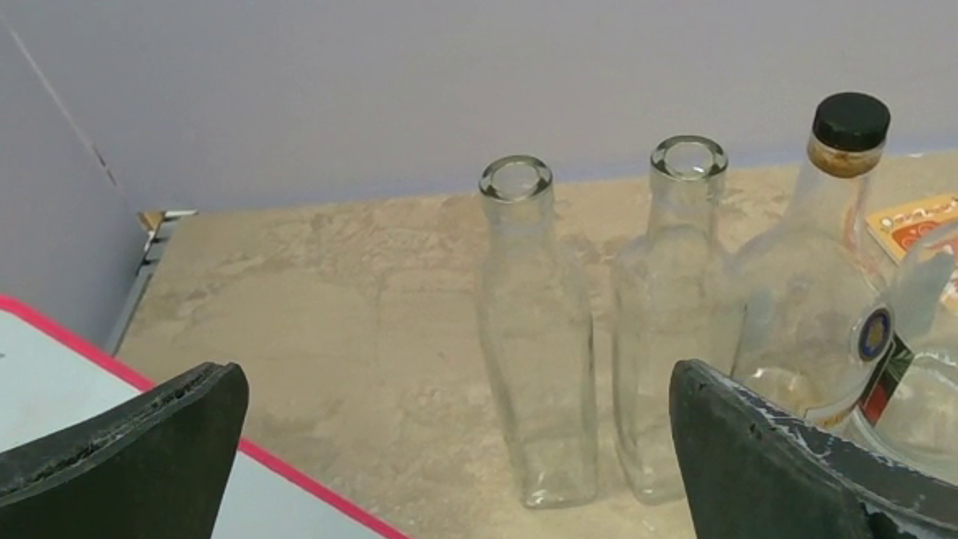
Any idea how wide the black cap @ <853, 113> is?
2.8cm
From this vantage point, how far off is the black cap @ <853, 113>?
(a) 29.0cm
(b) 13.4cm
(a)
